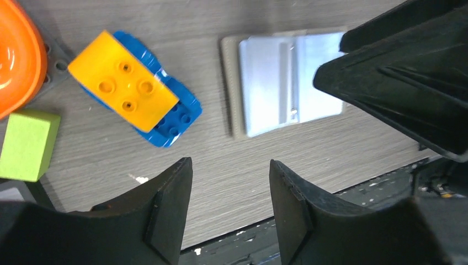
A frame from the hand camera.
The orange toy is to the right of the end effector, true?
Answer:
no
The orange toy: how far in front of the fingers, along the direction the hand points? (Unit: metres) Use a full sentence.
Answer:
The forward distance from the fingertips along the tool axis to the orange toy is 0.062 meters.
